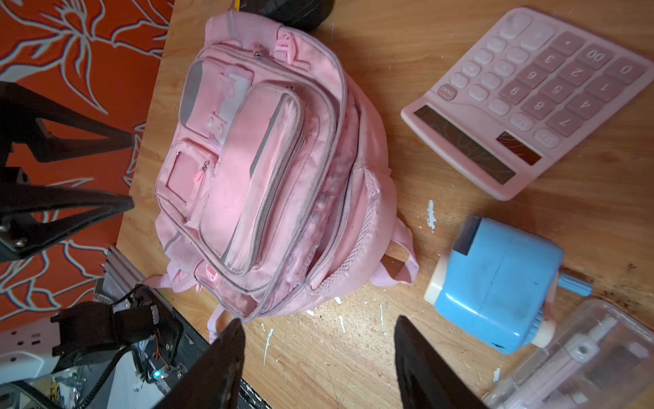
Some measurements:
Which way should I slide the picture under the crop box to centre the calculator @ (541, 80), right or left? left
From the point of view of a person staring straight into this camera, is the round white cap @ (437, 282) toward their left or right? left
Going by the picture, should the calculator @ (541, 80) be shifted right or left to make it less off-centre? left
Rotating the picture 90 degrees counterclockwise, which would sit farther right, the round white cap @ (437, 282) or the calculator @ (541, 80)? the round white cap
